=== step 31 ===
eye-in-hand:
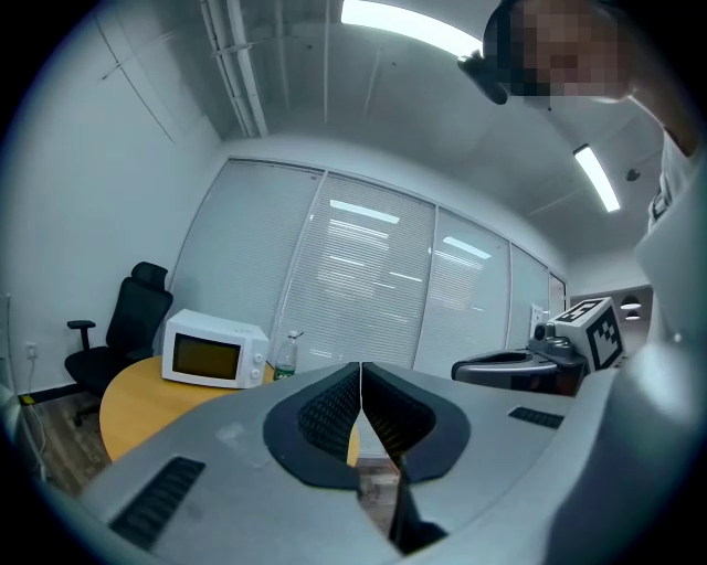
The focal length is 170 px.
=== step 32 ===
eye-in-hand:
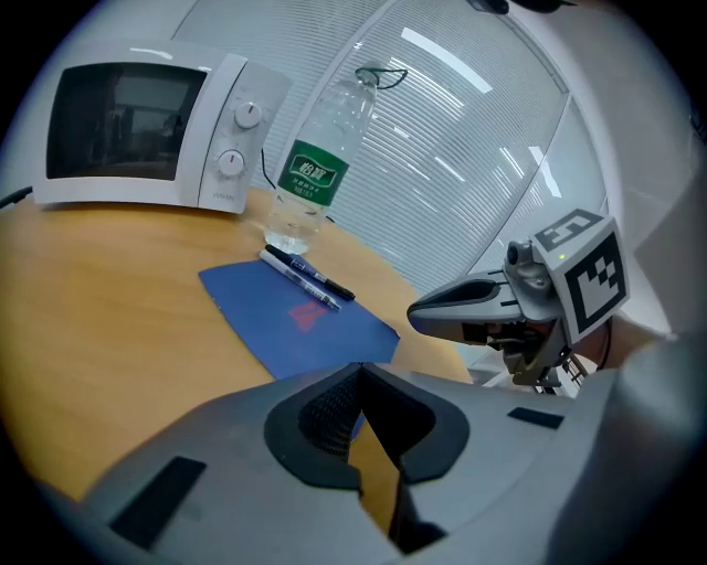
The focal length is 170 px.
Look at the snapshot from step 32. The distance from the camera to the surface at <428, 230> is 71 centimeters.
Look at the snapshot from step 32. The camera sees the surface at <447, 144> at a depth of 52 centimeters.
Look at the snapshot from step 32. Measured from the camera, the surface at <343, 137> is 18 centimeters away.
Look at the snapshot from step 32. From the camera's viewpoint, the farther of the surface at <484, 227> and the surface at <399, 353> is the surface at <484, 227>.
